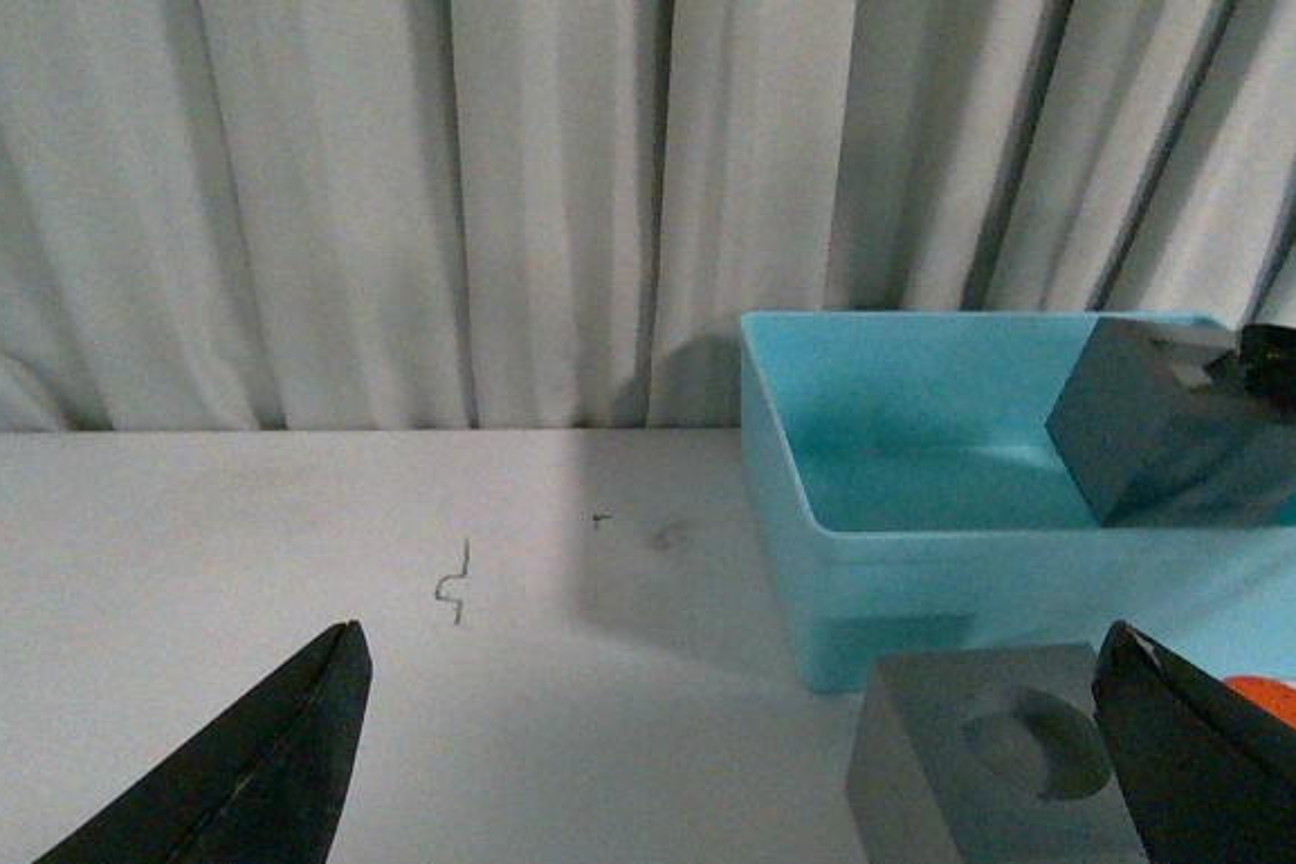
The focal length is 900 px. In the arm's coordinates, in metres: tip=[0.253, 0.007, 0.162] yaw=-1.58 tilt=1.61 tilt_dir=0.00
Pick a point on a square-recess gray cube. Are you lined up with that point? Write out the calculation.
Square-recess gray cube: pixel (1160, 436)
Spot straight below the gripper: below the image
Error right in the image ≈ 0.245 m
Error up in the image ≈ 0.297 m
Image right, in the arm's axes = (cos(yaw), sin(yaw)) = (cos(-1.58), sin(-1.58)) = (-0.009, -1.000)
Image up, in the arm's axes = (-sin(yaw), cos(yaw)) = (1.000, -0.009)
Move = error right × image right + error up × image up = 0.245 × (-0.009, -1.000) + 0.297 × (1.000, -0.009) = (0.295, -0.248) m
New position = tip + move = (0.253, 0.007) + (0.295, -0.248) = (0.548, -0.241) m
Distance to move = √(0.295² + (-0.248)²) = 0.385 m
Lined up (within 0.02 m)? 0.385 ≥ 0.02, so no
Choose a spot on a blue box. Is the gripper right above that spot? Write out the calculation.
Blue box: pixel (899, 544)
Spot straight below the gripper: below the image
Error right in the image ≈ 0.108 m
Error up in the image ≈ 0.235 m
Image right, in the arm's axes = (cos(yaw), sin(yaw)) = (cos(-1.58), sin(-1.58)) = (-0.009, -1.000)
Image up, in the arm's axes = (-sin(yaw), cos(yaw)) = (1.000, -0.009)
Move = error right × image right + error up × image up = 0.108 × (-0.009, -1.000) + 0.235 × (1.000, -0.009) = (0.234, -0.110) m
New position = tip + move = (0.253, 0.007) + (0.234, -0.110) = (0.487, -0.103) m
Distance to move = √(0.234² + (-0.110)²) = 0.259 m
Lined up (within 0.02 m)? 0.259 ≥ 0.02, so no
